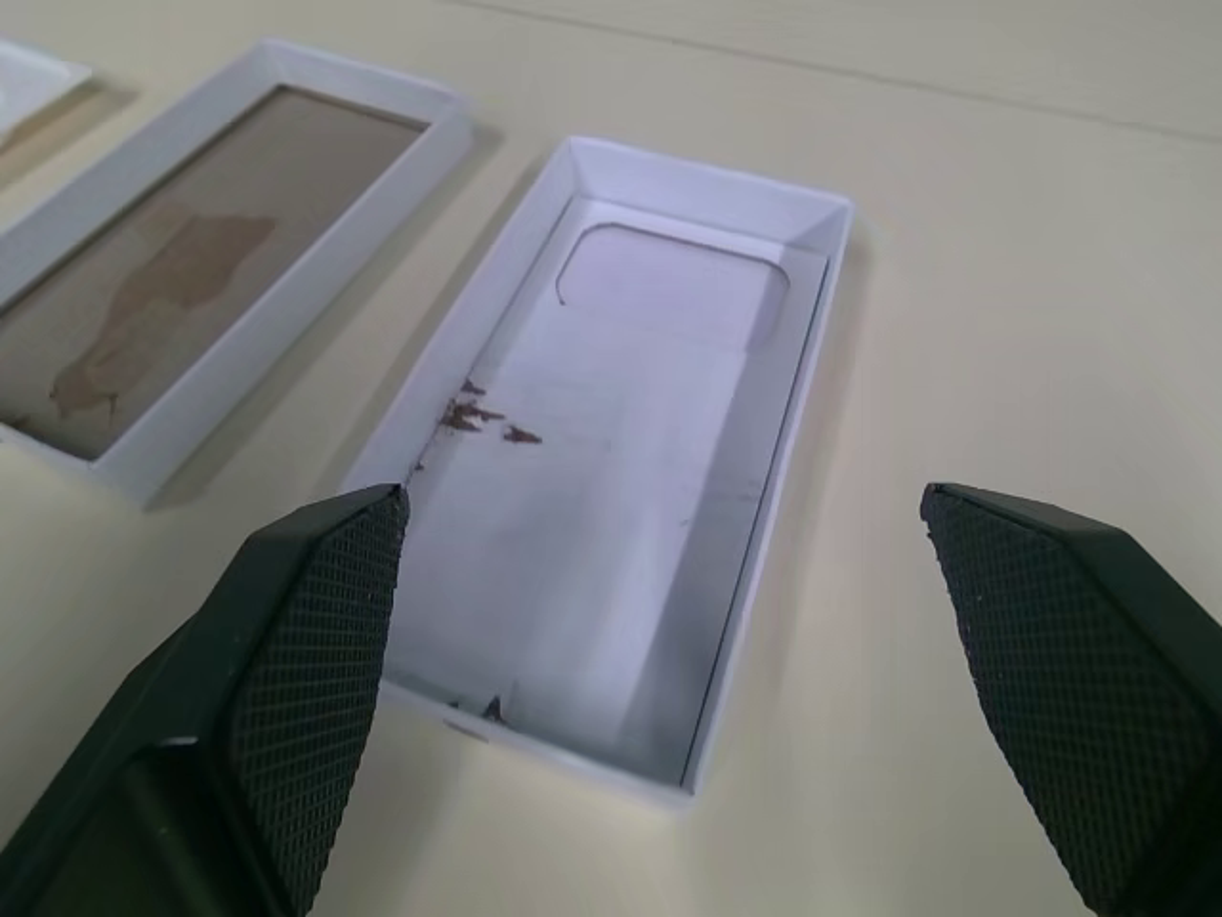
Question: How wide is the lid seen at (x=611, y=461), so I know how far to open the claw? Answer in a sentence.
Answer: The estimated width of the lid seen at (x=611, y=461) is 10.1 cm.

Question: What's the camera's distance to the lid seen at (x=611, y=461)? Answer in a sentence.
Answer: The camera is separated from the lid seen at (x=611, y=461) by 20.1 cm.

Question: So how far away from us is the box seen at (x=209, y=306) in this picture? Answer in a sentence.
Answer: Looking through the camera, the box seen at (x=209, y=306) is about 22.7 cm away.

